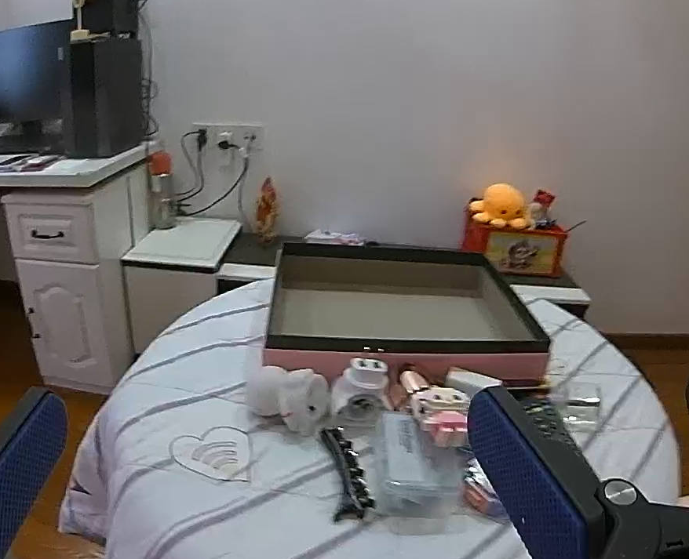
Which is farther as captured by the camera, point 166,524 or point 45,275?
point 45,275

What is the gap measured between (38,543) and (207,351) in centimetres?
84.5

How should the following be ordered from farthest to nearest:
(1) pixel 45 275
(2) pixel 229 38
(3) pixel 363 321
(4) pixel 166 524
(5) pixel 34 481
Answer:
(2) pixel 229 38 → (1) pixel 45 275 → (3) pixel 363 321 → (4) pixel 166 524 → (5) pixel 34 481

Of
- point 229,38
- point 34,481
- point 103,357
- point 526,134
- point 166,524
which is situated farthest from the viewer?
point 526,134

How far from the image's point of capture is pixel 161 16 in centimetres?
139.7

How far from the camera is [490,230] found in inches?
58.82

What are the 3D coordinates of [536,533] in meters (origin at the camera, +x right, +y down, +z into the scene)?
(0.039, 0.049, 0.080)

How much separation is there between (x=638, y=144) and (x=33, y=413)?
201.9 centimetres

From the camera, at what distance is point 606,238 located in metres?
1.744

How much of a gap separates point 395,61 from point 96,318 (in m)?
1.251

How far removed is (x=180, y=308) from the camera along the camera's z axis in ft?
4.677

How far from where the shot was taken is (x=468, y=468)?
0.345 meters

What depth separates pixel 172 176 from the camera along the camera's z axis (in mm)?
1543

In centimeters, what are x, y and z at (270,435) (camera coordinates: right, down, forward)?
(-5.8, 12.9, 38.1)

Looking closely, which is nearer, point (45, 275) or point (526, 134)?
point (45, 275)

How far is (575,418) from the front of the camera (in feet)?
1.396

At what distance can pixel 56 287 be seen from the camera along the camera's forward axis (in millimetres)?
1220

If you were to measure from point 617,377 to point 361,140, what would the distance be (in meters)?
1.278

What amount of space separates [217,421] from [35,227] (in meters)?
1.088

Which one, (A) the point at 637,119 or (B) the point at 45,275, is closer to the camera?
(B) the point at 45,275

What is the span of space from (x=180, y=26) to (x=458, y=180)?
3.628 feet

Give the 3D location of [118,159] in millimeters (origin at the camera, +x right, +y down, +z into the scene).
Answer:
(-652, -349, 1266)

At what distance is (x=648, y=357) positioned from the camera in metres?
1.868
